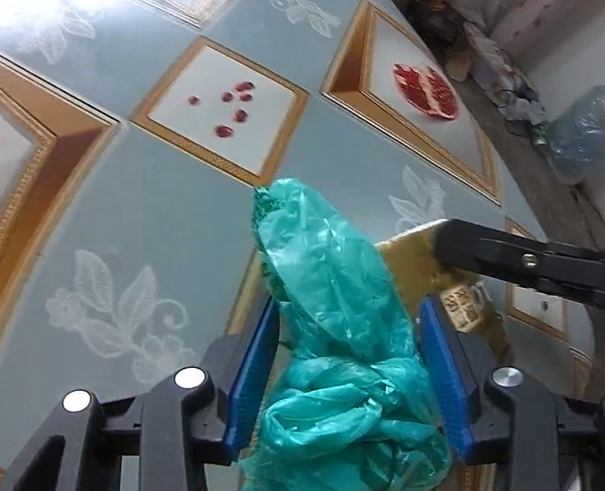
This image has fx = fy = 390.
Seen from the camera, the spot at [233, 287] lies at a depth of 13.4 cm.
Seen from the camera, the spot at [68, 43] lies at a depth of 13.8 cm.
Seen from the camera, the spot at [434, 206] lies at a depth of 19.0 cm.
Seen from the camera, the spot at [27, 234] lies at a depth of 10.9 cm.
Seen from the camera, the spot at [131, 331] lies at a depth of 11.4 cm.
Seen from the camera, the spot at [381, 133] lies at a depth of 19.5 cm.
